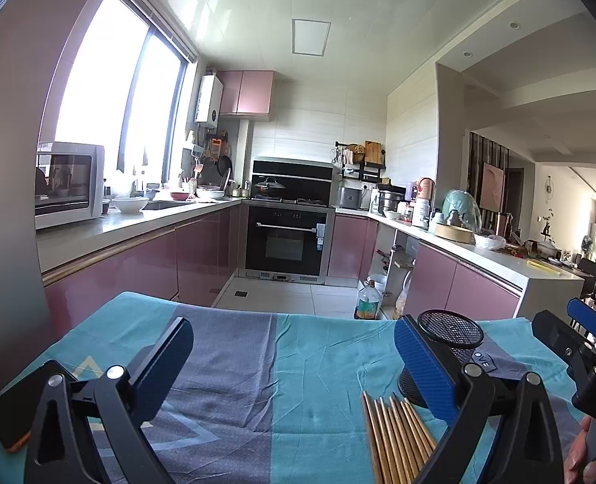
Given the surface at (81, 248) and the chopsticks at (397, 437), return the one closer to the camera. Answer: chopsticks at (397, 437)
